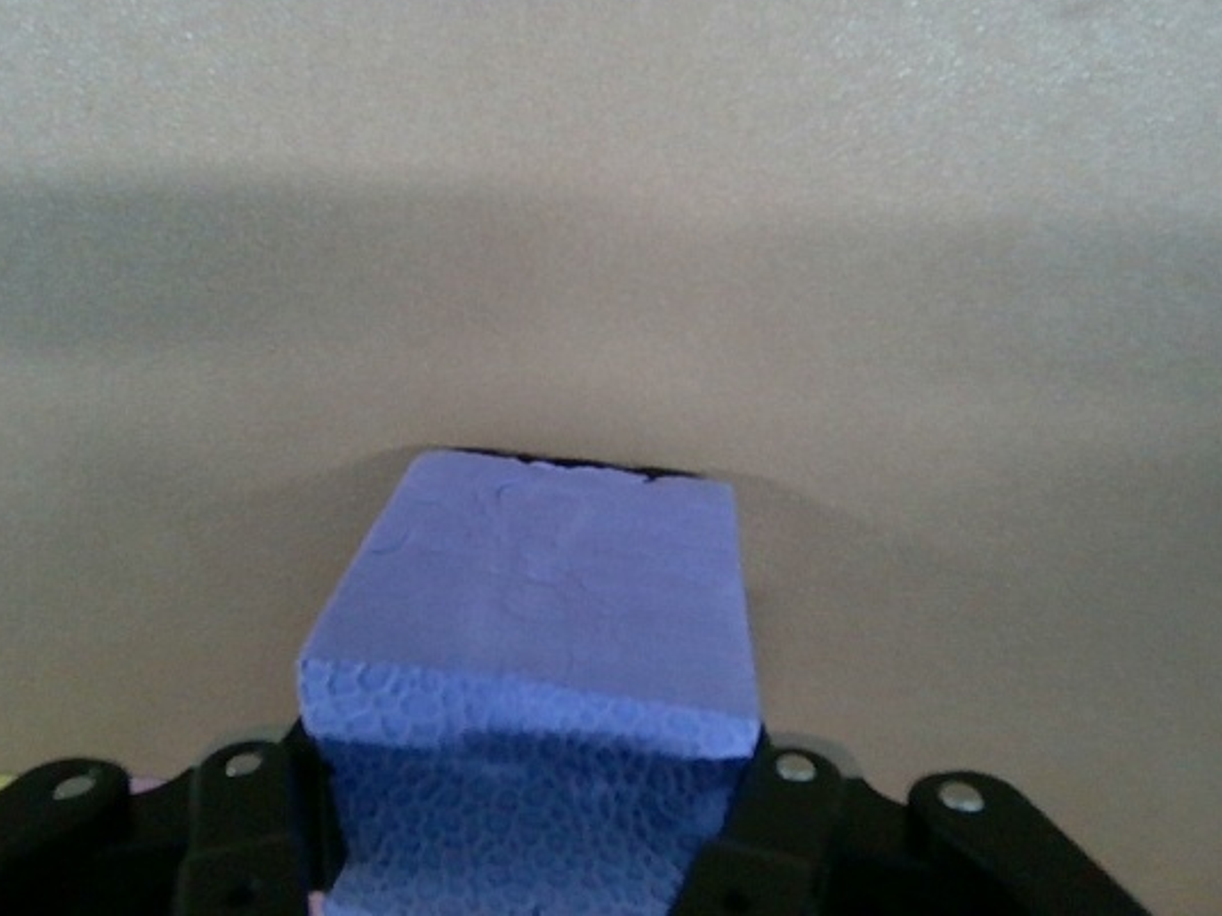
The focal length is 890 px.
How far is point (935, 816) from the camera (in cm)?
10.4
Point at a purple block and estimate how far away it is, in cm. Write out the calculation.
Position in the image: (528, 693)
Edges: (300, 684), (754, 684)
Span in pixels = 754 − 300 = 454 px
True span ≈ 6.0 cm
Distance from the camera = focal length × true span ÷ span in pixels = 890 × 6.0 ÷ 454 = 11.8 cm
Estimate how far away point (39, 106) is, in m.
0.15
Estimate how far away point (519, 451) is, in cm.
17.0
